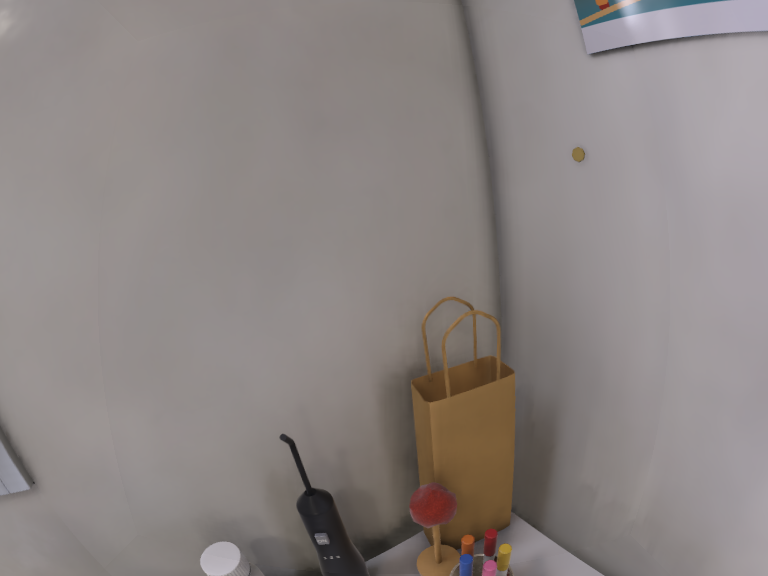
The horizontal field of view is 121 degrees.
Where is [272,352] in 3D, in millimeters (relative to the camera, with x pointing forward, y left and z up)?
(331, 106, -61)

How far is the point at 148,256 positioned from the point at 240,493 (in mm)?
266

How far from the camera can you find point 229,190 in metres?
0.286

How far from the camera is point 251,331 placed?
1.042ft

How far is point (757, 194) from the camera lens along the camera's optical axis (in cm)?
17.1

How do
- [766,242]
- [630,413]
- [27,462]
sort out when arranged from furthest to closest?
[630,413] > [27,462] > [766,242]

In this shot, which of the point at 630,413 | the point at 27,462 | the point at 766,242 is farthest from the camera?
the point at 630,413

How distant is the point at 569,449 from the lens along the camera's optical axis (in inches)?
16.49

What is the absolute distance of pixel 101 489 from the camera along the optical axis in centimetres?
25.3

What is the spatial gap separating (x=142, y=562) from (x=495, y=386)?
0.467 m

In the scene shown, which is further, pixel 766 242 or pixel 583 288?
pixel 583 288

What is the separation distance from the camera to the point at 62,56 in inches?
7.00

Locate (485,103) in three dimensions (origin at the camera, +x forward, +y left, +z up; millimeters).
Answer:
(399, -125, 228)

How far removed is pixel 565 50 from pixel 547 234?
206 millimetres

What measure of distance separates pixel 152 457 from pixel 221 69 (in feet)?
1.209

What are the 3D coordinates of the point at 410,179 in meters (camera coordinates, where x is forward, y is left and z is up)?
(0.374, -0.028, 0.115)

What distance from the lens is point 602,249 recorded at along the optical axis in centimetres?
32.5

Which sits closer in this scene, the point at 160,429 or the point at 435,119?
the point at 160,429

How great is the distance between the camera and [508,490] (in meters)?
0.403

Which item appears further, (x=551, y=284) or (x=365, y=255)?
(x=551, y=284)

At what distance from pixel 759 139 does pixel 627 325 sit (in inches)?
8.88

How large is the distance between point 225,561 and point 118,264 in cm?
29.3

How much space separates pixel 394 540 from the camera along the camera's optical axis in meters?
0.473
